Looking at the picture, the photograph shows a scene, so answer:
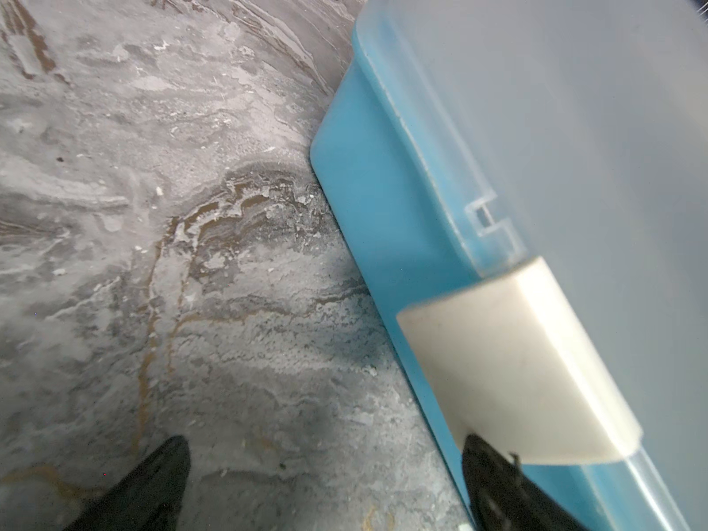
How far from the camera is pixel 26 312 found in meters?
0.088

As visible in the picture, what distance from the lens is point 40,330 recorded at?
0.293 feet

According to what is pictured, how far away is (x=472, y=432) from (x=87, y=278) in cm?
14.1

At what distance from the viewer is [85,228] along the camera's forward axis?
0.339ft

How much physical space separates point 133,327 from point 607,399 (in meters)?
0.144

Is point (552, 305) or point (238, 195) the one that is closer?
point (552, 305)

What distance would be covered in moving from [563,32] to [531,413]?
91 mm

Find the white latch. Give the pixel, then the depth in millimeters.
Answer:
(514, 368), 86 millimeters

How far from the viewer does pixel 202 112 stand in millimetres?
144

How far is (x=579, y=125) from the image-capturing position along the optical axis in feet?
0.255

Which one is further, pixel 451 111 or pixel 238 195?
pixel 238 195

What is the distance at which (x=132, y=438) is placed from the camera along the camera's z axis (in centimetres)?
9.4

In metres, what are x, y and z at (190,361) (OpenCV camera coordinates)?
(-0.063, 0.034, 0.110)

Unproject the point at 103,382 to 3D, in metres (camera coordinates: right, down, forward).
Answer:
(-0.084, 0.037, 0.094)

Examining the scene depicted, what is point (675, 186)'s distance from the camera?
2.89 inches

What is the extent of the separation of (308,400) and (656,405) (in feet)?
0.358

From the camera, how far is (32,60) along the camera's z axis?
10.9cm

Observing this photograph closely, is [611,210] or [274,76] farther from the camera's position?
[274,76]
